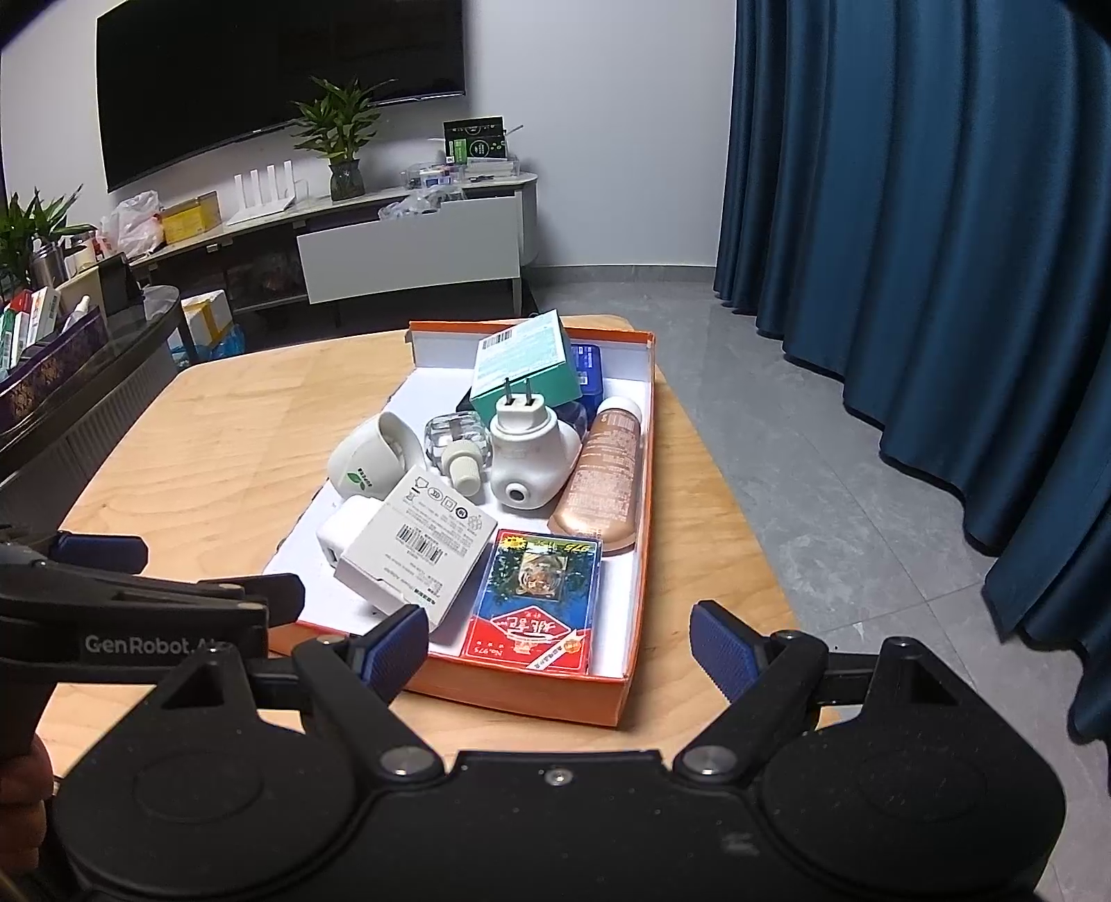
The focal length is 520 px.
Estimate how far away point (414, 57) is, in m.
1.150
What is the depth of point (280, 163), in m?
1.305
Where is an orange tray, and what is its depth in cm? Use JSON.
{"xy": [621, 683], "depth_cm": 20.5}
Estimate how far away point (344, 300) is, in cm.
170.6
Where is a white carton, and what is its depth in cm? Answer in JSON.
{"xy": [416, 545], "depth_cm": 27.8}
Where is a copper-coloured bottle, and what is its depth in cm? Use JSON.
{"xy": [604, 476], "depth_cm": 34.7}
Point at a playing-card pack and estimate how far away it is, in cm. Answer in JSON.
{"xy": [535, 600], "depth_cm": 27.4}
